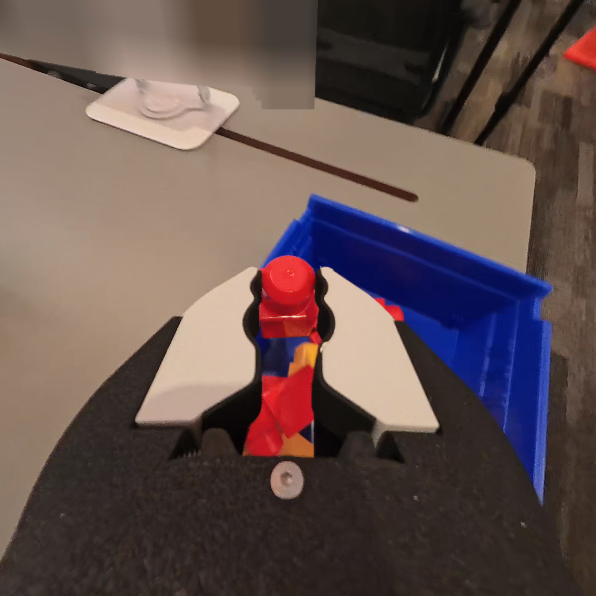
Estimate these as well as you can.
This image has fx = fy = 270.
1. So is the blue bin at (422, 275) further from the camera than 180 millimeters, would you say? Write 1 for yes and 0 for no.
1
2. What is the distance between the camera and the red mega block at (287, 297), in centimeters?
13.1 centimeters.
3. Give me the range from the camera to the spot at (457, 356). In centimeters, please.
29.1 centimeters.
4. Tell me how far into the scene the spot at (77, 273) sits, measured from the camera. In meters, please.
0.319 meters.
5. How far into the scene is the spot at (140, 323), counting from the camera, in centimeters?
29.7 centimeters.
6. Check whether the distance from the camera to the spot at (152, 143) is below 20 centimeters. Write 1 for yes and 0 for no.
0
